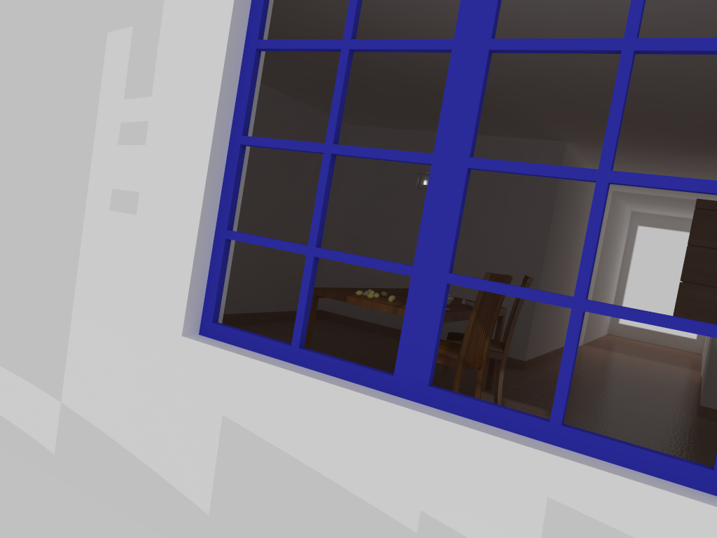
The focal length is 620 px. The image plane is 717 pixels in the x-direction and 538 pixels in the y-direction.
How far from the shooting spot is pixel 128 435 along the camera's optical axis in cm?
230

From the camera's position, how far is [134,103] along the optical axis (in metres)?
2.34

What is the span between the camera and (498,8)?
5.79 ft

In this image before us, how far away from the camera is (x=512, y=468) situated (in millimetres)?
1604

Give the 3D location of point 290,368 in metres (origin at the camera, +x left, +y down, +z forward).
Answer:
(0.22, 0.32, 1.99)

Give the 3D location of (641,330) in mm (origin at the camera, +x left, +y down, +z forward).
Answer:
(-5584, 1225, 12273)

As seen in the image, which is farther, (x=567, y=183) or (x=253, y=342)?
(x=567, y=183)

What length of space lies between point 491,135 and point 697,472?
5915mm

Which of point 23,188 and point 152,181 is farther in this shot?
point 23,188

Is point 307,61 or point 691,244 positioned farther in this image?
point 691,244

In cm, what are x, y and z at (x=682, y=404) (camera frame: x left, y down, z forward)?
(-331, 139, 635)

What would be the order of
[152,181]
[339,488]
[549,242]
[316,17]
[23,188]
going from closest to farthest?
1. [339,488]
2. [152,181]
3. [23,188]
4. [316,17]
5. [549,242]

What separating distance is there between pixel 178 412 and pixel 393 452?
33.0 inches

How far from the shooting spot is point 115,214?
2376 mm

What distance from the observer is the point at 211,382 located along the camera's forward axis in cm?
211

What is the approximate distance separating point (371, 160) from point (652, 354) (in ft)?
20.0

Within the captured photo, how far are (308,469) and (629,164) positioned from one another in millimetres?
6600

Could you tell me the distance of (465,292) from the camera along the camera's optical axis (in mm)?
7112

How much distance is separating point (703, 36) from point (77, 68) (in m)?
3.08

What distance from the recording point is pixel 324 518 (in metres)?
1.88

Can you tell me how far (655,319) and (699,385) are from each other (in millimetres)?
7275

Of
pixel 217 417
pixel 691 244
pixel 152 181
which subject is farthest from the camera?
pixel 691 244

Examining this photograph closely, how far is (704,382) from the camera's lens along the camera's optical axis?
609cm
